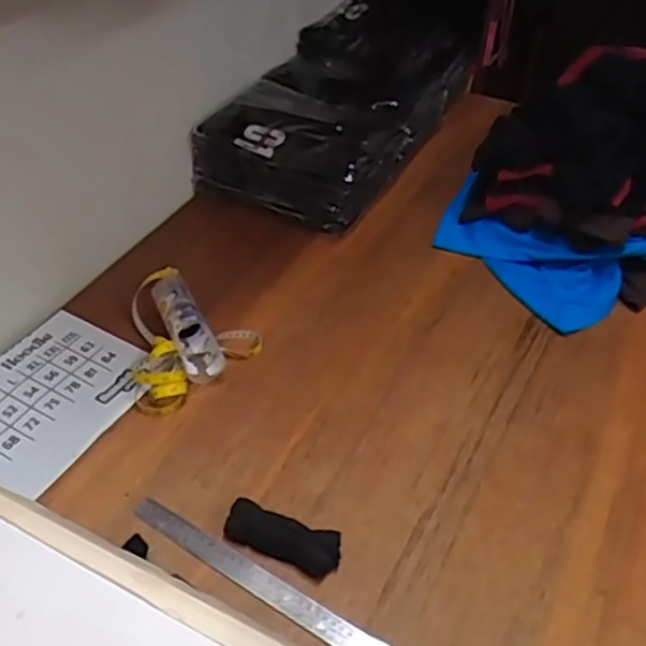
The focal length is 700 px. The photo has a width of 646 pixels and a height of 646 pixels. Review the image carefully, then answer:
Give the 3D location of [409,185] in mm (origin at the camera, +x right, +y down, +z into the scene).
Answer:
(172, -275, 1388)

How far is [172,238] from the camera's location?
44.94 inches

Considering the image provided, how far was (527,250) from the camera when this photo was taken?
1.172 meters

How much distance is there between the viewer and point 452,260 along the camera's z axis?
3.864ft

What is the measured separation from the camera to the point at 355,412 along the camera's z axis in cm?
93.3

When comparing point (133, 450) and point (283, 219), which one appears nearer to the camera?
point (133, 450)

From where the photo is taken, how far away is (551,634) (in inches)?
28.72

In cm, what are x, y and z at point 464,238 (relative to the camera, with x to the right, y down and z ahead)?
(24.3, -14.5, 120.2)

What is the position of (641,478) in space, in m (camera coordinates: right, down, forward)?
(0.406, 0.198, 0.890)

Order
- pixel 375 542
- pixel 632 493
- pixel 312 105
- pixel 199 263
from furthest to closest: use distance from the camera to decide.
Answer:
pixel 312 105 > pixel 199 263 > pixel 632 493 > pixel 375 542

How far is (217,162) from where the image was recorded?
121.3 cm

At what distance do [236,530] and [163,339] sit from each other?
0.307m

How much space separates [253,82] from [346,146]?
0.305 meters

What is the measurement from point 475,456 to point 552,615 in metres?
0.208

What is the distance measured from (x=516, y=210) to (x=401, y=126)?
0.906ft

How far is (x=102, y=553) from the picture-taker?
0.579 meters

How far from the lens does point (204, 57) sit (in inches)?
45.83

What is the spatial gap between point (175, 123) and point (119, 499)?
66.0 cm

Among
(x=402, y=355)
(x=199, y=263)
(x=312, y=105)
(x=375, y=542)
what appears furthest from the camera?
(x=312, y=105)

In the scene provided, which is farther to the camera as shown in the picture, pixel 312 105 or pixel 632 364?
pixel 312 105

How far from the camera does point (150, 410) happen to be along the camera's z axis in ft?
2.961

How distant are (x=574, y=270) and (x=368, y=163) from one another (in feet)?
1.242

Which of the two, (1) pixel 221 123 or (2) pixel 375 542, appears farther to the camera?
(1) pixel 221 123
